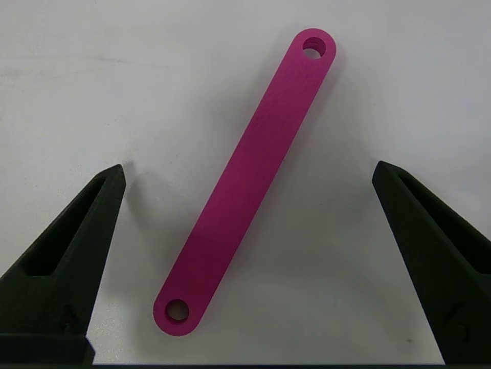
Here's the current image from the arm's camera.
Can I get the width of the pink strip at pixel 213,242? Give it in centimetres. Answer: About 1.8 centimetres
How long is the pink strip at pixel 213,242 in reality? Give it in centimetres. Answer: About 12.8 centimetres
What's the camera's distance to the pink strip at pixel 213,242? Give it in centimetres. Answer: About 12.2 centimetres
